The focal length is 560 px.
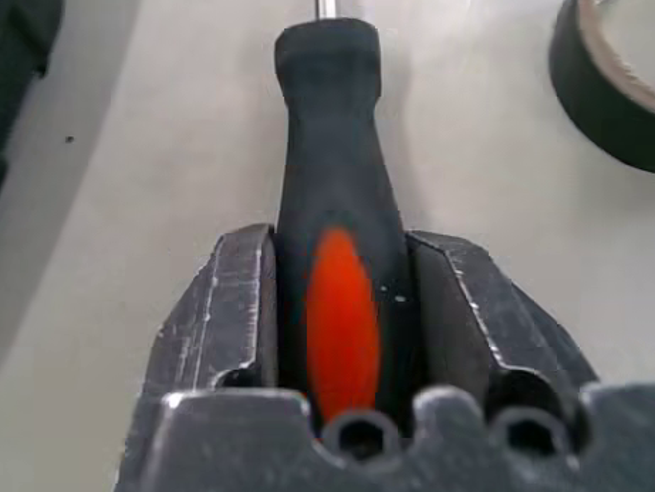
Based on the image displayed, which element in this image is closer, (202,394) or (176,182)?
(202,394)

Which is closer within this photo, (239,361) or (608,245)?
(239,361)

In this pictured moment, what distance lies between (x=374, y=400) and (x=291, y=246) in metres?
0.03

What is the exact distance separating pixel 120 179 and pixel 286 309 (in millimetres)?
53

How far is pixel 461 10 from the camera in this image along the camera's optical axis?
0.401 feet

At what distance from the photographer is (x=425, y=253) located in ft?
0.28

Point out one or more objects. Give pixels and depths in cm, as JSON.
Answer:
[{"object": "screwdriver", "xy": [340, 199], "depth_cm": 9.0}]

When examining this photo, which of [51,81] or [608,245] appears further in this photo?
[51,81]

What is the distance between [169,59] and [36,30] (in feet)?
0.09

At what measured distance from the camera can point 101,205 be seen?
0.12 meters

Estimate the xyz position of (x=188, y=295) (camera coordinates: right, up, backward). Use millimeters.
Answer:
(-18, -6, -74)

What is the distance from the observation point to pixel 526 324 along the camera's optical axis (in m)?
0.07

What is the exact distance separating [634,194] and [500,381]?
0.06 meters

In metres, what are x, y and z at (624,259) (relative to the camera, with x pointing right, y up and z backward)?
(0.054, -0.002, -0.104)

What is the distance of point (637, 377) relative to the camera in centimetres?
9.9

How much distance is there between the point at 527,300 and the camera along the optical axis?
0.07m

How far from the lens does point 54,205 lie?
4.54 inches

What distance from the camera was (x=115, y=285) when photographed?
0.11 m
